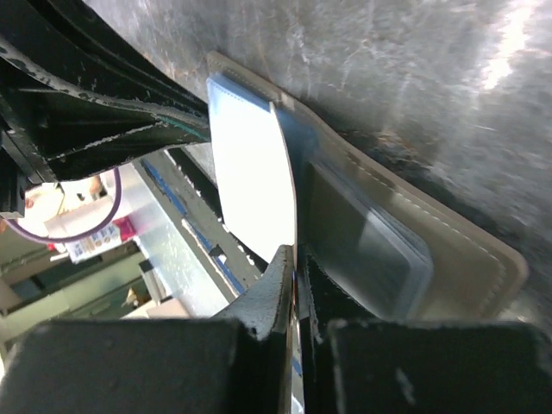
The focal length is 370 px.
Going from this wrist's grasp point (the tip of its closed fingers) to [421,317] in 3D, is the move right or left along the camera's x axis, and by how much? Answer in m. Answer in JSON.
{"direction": "right", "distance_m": 0.040}

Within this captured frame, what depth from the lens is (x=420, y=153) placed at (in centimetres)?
10.1

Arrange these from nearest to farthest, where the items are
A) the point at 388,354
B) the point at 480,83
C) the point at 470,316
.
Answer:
the point at 388,354, the point at 480,83, the point at 470,316

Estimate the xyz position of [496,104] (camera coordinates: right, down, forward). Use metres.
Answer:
(0.048, -0.022, 0.078)

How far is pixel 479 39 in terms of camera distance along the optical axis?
0.075m

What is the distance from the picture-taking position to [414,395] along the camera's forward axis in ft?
0.095

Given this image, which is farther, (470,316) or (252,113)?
(252,113)

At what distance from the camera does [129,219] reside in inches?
31.47

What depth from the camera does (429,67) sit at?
8.8cm

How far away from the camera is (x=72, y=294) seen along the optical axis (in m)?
4.873

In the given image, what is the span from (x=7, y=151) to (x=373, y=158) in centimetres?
13.2

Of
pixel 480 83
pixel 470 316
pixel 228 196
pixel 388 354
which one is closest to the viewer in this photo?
pixel 388 354

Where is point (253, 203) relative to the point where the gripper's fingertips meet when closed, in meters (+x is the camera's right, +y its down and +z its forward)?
(-0.019, -0.020, 0.027)

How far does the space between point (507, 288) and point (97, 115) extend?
0.158m

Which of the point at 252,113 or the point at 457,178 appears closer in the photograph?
the point at 457,178

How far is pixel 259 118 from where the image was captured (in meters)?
0.147

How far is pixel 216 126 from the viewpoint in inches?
6.83

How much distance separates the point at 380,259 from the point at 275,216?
0.184ft

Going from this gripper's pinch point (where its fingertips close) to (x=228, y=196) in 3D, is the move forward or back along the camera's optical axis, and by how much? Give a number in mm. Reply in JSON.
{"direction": "forward", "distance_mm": 44}

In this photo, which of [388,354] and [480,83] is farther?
[480,83]

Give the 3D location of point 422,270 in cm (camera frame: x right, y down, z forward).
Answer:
(4.4, 1.9, 11.0)

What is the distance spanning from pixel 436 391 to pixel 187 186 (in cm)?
30.6

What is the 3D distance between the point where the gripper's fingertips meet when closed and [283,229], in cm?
1.8

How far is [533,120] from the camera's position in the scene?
0.073 meters

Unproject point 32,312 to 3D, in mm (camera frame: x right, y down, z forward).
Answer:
(-2945, 1282, 4676)

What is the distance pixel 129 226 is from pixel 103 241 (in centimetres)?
5.8

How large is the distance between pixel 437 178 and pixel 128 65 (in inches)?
4.79
